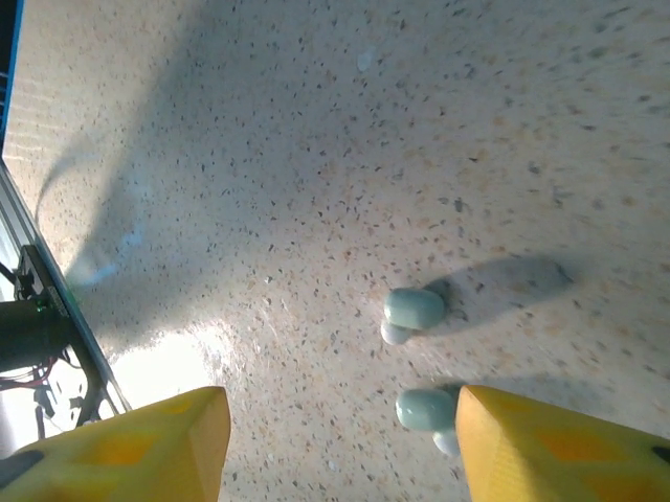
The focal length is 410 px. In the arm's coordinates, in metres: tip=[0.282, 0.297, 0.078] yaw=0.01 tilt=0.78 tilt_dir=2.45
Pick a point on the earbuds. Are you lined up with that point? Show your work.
Earbuds: pixel (414, 309)
Where the gripper would land if it went straight down: (455, 353)
Error right in the picture ≈ -0.010 m
Error up in the picture ≈ 0.017 m
Picture right, in the arm's axes = (cos(yaw), sin(yaw)) = (cos(0.01), sin(0.01)) = (1.000, 0.010)
Picture up, in the arm's axes = (-sin(yaw), cos(yaw)) = (-0.010, 1.000)
Move = error right * picture right + error up * picture up = -0.010 * (1.000, 0.010) + 0.017 * (-0.010, 1.000) = (-0.010, 0.017) m
Goal = tip + move = (0.282, 0.297) + (-0.010, 0.017) = (0.272, 0.314) m
Length of the move = sqrt((-0.010)^2 + 0.017^2) = 0.01972 m
Lined up (within 0.02 m)? 0.01972 < 0.02, so yes
